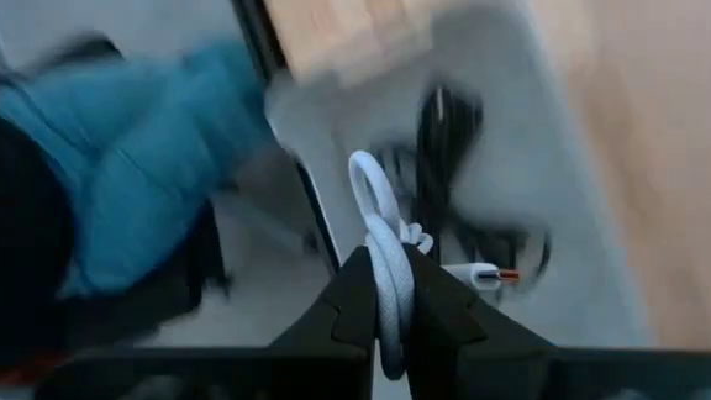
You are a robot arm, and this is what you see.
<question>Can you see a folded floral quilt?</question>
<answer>No</answer>
